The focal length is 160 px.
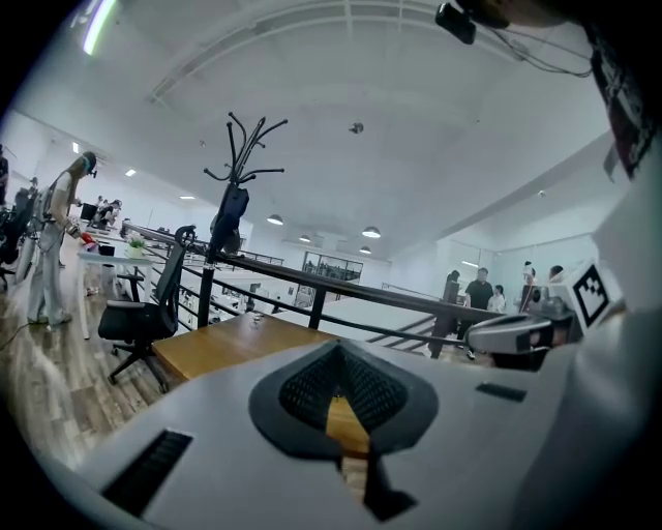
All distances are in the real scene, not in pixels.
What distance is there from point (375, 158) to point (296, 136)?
5.738 feet

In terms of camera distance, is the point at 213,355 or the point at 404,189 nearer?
the point at 213,355

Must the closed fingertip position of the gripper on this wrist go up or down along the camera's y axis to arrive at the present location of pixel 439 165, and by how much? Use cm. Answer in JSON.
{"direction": "up", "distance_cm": 207.9}

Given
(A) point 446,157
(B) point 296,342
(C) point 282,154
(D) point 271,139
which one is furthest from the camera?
(C) point 282,154

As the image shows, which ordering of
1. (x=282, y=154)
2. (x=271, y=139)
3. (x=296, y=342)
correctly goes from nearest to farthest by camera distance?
(x=296, y=342)
(x=271, y=139)
(x=282, y=154)

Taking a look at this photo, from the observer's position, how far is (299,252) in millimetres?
6019

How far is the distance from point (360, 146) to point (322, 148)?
2.735 ft

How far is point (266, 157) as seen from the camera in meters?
3.366

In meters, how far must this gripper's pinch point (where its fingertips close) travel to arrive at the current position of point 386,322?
2.410

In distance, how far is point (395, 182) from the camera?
3.414 meters

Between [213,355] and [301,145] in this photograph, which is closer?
[213,355]

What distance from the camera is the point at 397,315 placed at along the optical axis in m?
2.229

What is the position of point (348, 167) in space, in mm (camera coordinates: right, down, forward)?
(338, -2284, 3358)

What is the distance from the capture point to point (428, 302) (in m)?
0.819

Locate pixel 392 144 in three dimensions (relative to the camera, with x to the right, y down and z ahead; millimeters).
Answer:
(1122, -2279, 2463)

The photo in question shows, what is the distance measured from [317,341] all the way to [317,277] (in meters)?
0.362

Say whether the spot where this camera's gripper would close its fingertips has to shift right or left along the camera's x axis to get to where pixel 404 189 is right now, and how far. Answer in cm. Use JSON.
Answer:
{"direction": "right", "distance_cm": 178.3}

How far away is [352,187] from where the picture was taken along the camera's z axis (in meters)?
3.994

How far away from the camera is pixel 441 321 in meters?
2.144

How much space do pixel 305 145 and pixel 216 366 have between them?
3.878 metres

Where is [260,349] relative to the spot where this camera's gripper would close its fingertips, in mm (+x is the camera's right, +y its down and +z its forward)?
(-279, 263, 392)

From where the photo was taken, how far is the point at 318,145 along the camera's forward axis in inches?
113.11

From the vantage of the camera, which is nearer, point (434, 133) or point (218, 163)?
point (434, 133)

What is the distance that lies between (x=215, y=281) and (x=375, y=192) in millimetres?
4060

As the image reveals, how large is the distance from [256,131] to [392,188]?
12.392ft

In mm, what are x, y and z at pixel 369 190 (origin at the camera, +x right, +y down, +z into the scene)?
(968, -1953, 3934)

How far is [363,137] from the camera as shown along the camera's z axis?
2.468m
